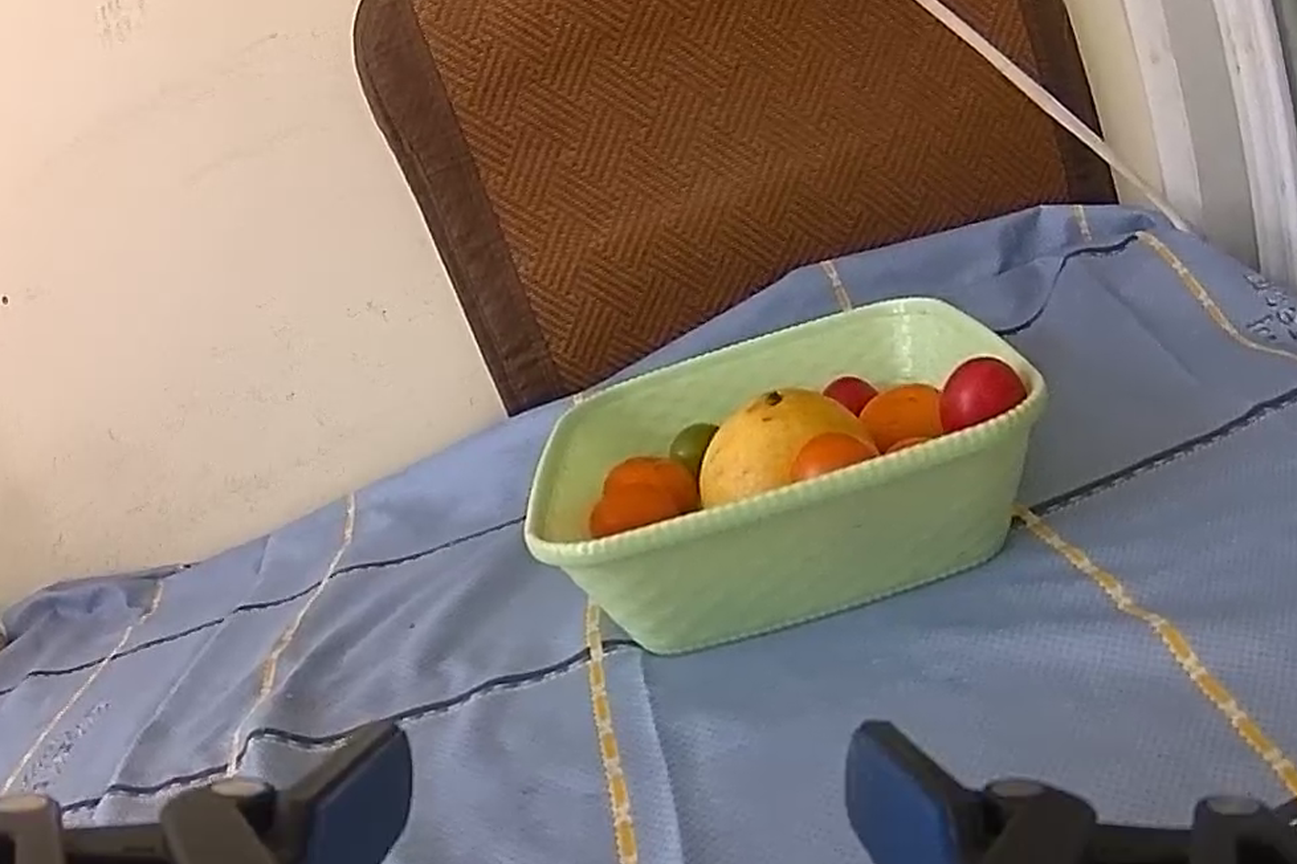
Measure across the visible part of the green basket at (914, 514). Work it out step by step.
True span ≈ 16.1 cm
Edge pixels: (532, 552), (1045, 401)
Apparent span = √((1045 − 532)² + (552 − 401)²) = 535 px
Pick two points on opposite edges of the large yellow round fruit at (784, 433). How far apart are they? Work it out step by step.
True span ≈ 5.3 cm
Edge pixels: (699, 473), (844, 407)
Apparent span = √((844 − 699)² + (473 − 407)²) = 159 px
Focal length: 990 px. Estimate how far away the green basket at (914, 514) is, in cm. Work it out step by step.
Distance from the camera = focal length × true span / apparent span = 990 × 16.1 / 535 = 29.8 cm
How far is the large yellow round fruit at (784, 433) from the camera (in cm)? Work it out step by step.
Distance from the camera = focal length × true span / apparent span = 990 × 5.3 / 159 = 33.0 cm
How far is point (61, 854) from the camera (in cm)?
7.4
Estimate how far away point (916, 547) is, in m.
0.29
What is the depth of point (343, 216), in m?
0.52
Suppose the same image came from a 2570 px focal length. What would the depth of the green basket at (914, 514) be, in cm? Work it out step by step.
Distance from the camera = focal length × true span / apparent span = 2570 × 16.1 / 535 = 77.3 cm
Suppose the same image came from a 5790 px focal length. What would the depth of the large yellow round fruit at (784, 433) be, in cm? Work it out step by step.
Distance from the camera = focal length × true span / apparent span = 5790 × 5.3 / 159 = 193.0 cm
